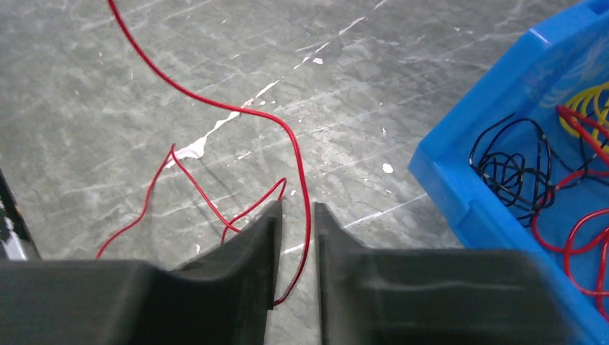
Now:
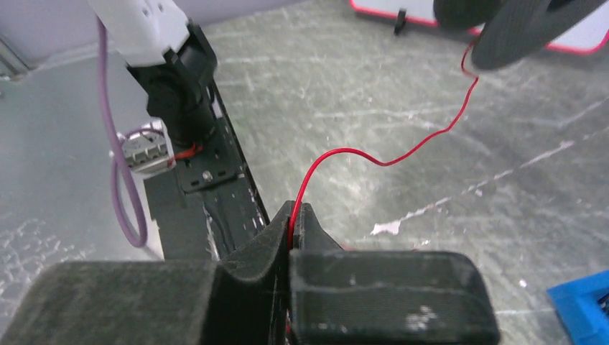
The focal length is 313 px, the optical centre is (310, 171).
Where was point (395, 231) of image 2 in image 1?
[199, 153]
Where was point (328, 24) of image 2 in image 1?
out of view
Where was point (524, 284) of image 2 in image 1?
[390, 169]
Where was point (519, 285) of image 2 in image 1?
[383, 173]
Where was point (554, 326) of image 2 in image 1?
[436, 215]
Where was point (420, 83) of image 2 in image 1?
out of view
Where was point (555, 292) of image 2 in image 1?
[414, 166]
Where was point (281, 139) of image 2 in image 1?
[31, 76]
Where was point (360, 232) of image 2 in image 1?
[147, 171]
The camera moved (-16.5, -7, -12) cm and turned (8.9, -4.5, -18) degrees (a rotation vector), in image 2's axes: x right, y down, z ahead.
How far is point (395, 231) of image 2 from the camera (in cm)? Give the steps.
Match in image 1: (199, 153)
Lens distortion: small
Corrected for the turn = (199, 153) rotated by (-8.9, 4.5, 18) degrees = (229, 172)
Shift in x = 229 − 395 = -166 px
Pixels from centre = 229 − 310 = -81 px
Depth = (focal length × move right − pixels from centre × move ahead) ÷ shift = (313 × (-16.5) − (-81) × (-12)) ÷ (-166) = (-5164.5 − 972) ÷ (-166) = -6136.5 ÷ (-166) = 37.0 cm
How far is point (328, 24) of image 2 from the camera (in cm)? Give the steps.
Match in image 1: out of view, so can't triangulate
Depth ≈ 60.1 cm
